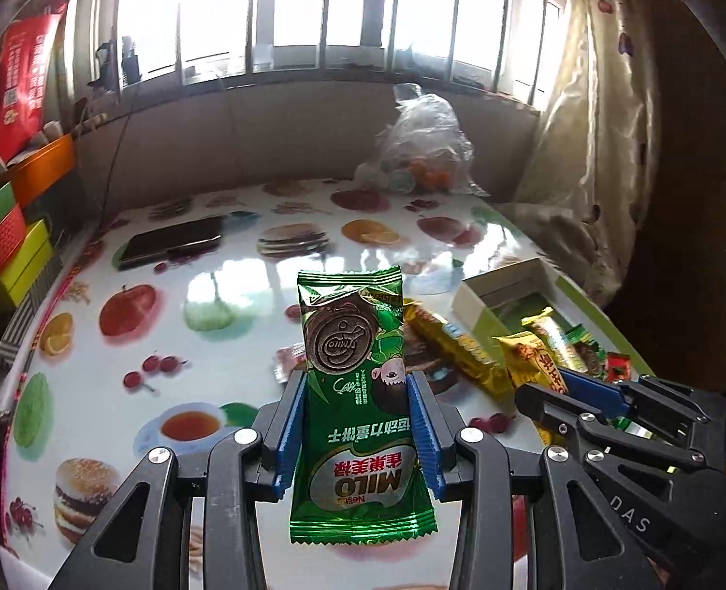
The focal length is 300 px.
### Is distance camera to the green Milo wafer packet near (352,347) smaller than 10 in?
yep

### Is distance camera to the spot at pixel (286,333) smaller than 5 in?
nope

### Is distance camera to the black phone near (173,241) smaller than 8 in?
nope

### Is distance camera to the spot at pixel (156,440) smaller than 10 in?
yep

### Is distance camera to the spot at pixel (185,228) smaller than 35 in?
yep

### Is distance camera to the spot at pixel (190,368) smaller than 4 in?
nope

